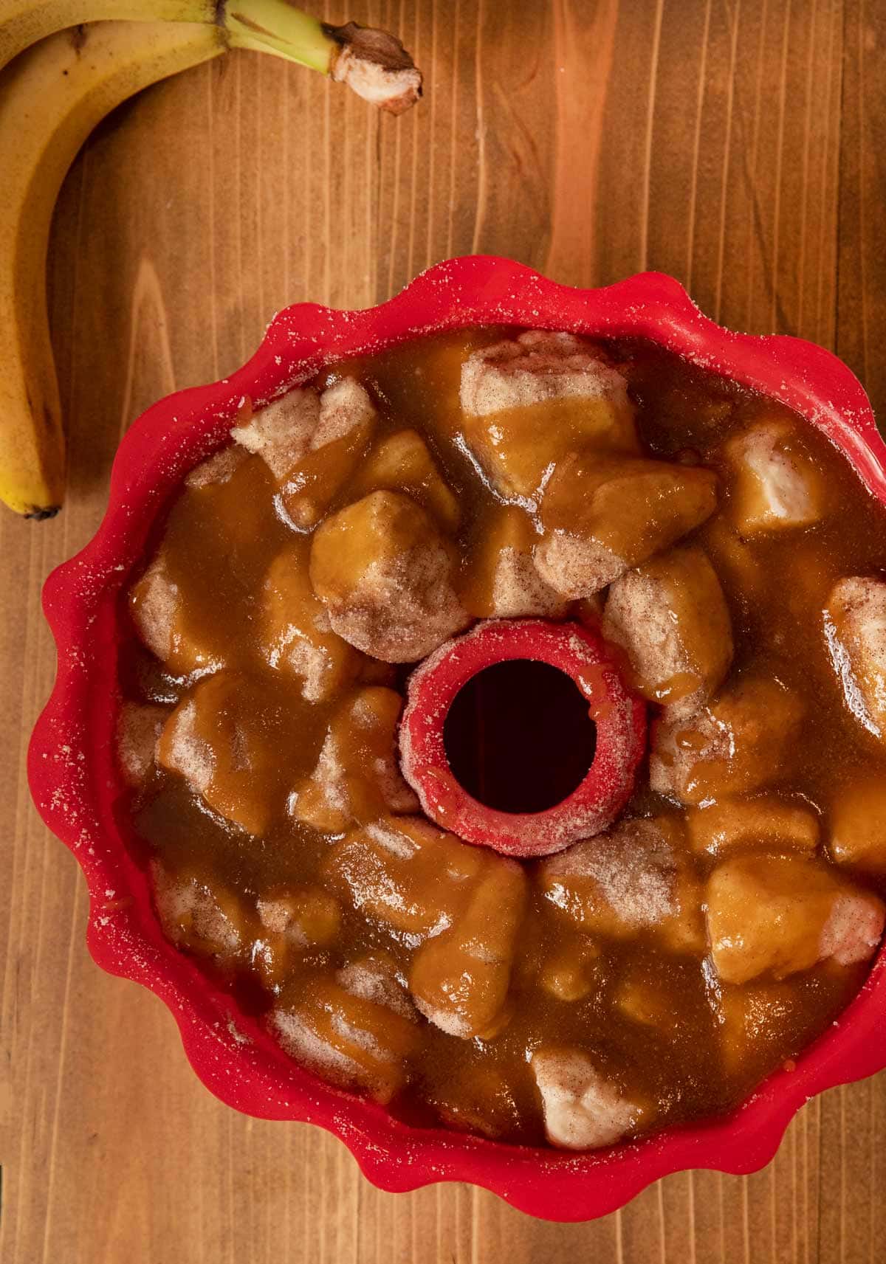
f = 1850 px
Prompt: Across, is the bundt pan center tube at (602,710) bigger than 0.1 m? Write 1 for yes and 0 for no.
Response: 0

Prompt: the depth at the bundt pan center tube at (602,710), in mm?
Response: 483

